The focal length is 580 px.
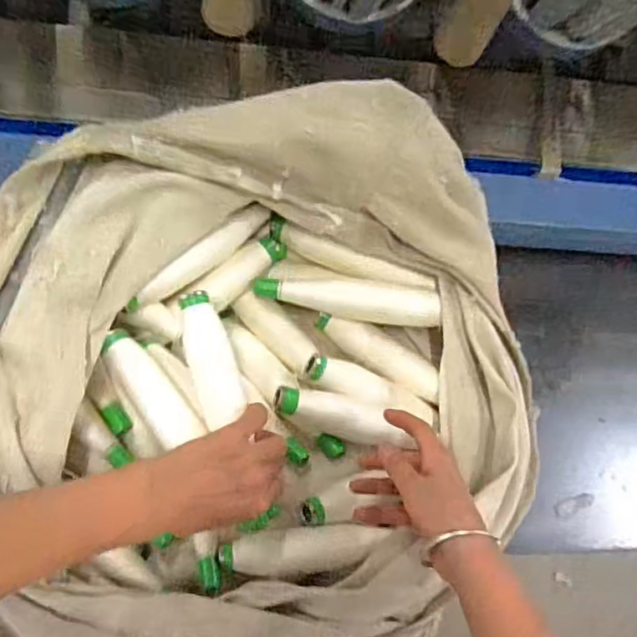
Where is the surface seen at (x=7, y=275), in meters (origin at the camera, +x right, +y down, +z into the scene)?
(-0.250, -0.033, 0.457)

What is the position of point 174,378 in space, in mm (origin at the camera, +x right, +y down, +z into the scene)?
(-121, 51, 471)

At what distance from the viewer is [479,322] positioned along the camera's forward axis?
1.701 feet

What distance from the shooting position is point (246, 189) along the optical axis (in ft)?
1.626

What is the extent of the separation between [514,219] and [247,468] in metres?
0.975

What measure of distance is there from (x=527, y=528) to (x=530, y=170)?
762 mm

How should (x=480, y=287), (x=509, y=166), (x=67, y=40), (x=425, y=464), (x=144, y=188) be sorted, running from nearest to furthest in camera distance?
(x=425, y=464), (x=144, y=188), (x=480, y=287), (x=67, y=40), (x=509, y=166)

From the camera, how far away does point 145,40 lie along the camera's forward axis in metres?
1.107

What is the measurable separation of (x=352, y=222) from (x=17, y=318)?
0.287 m

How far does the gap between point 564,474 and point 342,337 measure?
37.94 inches

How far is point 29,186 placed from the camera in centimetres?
46.7

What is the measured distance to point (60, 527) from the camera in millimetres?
310

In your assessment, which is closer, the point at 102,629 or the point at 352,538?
the point at 102,629

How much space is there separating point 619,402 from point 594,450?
0.391 ft

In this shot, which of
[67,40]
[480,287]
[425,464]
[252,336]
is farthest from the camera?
[67,40]

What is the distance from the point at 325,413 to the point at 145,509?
195mm

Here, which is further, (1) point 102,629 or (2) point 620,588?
(2) point 620,588

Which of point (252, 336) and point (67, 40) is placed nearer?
point (252, 336)

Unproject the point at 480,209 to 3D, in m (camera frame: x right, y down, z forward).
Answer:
(0.138, -0.090, 0.531)

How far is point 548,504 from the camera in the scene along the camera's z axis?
1.285 meters

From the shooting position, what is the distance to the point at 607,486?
1.297m

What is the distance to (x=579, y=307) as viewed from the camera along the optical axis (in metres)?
1.313

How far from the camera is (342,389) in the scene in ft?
1.817
